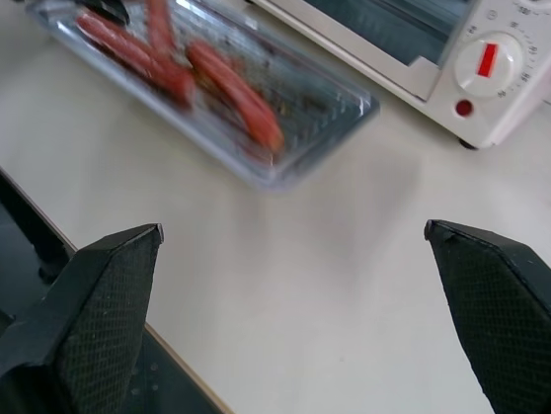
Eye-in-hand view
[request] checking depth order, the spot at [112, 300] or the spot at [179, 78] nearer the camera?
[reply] the spot at [112, 300]
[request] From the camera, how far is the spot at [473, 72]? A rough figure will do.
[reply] 0.28 metres
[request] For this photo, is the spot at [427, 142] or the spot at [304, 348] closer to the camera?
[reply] the spot at [304, 348]
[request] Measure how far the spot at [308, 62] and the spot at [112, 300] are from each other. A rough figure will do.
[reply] 0.32 metres
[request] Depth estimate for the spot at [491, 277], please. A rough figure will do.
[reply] 0.07 metres
